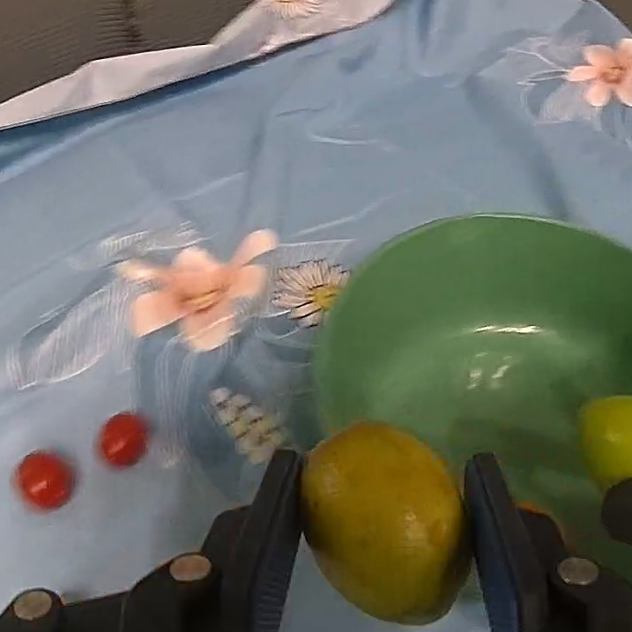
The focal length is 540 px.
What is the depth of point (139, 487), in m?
0.242
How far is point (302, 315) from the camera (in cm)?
32.4
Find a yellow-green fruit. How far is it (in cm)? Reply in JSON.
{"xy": [382, 509], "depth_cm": 9.7}
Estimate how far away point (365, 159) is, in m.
0.449
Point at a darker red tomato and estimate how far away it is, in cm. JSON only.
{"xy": [122, 445], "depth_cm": 23.8}
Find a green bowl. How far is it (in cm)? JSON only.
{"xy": [475, 333], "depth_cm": 31.0}
